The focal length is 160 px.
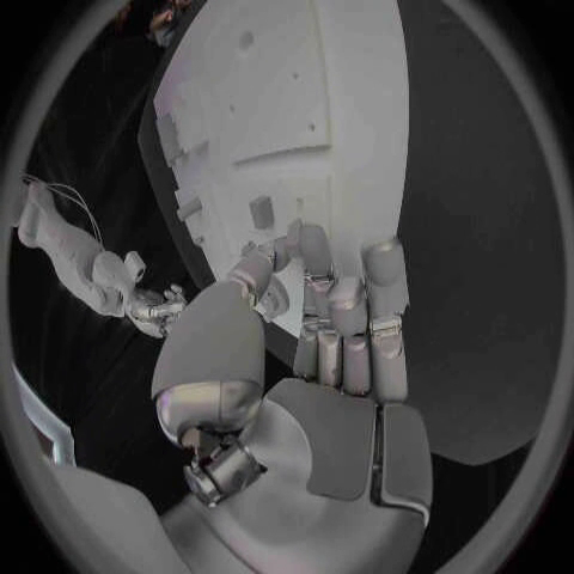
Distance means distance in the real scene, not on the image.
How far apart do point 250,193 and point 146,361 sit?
1.356 m

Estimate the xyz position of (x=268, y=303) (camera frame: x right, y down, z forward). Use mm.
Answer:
(-30, 15, 232)

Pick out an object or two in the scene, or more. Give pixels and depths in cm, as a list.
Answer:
- small upright peg (261, 214): 13.8 cm

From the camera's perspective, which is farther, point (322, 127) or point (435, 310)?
point (435, 310)

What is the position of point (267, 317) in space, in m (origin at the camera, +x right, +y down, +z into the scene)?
(-0.036, 0.036, 0.262)

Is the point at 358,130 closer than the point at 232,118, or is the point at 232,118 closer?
the point at 358,130

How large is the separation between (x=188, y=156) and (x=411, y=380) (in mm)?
431

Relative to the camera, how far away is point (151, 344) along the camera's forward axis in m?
0.930

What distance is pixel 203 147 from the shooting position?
0.167 metres

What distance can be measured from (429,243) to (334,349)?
9.6 centimetres

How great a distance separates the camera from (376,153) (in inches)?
3.29

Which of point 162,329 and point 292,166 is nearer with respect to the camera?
point 292,166

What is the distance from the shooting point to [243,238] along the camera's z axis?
0.716ft

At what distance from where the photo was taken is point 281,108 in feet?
0.300

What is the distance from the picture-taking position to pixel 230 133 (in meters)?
0.127

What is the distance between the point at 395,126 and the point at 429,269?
89 millimetres

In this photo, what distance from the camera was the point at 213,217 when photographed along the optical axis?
0.223m

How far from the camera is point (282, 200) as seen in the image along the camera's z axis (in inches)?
5.42
